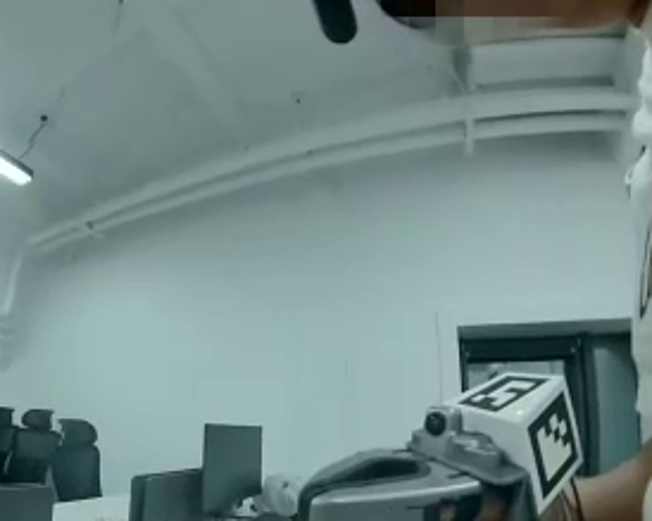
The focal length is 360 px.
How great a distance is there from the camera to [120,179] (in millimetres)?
3175

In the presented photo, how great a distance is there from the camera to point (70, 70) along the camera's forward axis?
2.096 meters

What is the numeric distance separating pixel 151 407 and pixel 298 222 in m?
1.774

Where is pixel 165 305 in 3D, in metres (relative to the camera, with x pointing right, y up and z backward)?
(-1.252, -0.325, -2.644)

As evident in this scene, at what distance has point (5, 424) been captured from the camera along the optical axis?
6.482 feet

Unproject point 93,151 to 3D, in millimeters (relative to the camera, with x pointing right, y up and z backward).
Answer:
(-1951, 1090, -2797)

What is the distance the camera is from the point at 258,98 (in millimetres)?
2671

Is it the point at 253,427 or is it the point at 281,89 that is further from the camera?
the point at 281,89

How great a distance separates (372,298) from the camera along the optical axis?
2.295 m

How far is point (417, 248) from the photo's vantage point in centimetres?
236.8

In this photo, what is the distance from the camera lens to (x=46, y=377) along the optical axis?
2.636 meters

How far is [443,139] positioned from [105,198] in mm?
3130

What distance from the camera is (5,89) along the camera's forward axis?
2.018 metres

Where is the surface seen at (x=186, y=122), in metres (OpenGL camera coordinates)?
(-1.035, 1.150, -2.759)

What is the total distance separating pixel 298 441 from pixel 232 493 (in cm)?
69.3

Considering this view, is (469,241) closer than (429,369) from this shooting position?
No

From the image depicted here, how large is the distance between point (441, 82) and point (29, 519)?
3.271 meters

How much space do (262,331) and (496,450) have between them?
88.25 inches

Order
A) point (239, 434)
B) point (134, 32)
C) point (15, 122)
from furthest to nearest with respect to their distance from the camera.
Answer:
point (15, 122) > point (134, 32) > point (239, 434)

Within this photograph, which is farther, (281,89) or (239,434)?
(281,89)

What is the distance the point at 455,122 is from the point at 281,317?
5.265 ft

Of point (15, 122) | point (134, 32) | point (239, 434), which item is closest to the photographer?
point (239, 434)

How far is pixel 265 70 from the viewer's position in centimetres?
247.8
